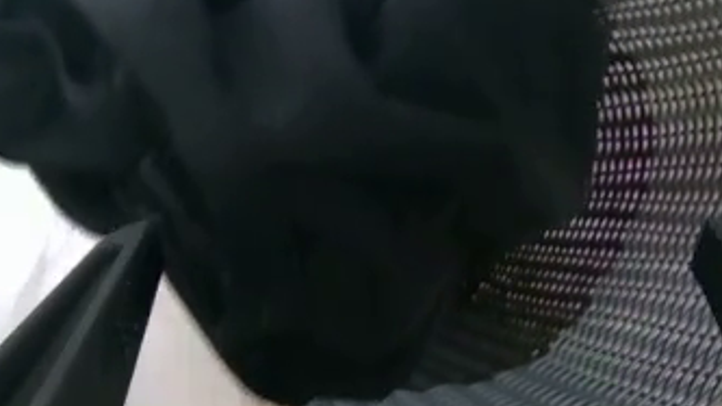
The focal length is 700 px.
**Pixel (668, 246) to pixel (684, 220), how far in centimetres? Just the number.**
2.5

**From this vantage point, how far off is pixel (482, 383) in centimetres? Just the number.**
53.6

**How far apart, point to point, are pixel (710, 20) and pixel (597, 320) in centimetres? Just the number.**
24.8

**how far away is pixel (684, 220) from the camera in this shot
I need it in centimetres. Just the number.**
57.0

**Roughly how far is pixel (482, 383) from pixel (488, 383) in the actual scene in centimetres? Just the number.**
0.5

**Pixel (488, 383) closer than 100 centimeters to the lens? (yes/no)**
Yes.

**What is the distance between the camera and pixel (710, 20) in centimetres? Just the number.**
53.6

**Quick one: depth of pixel (668, 246) in centimetres? Just the number.**
56.7

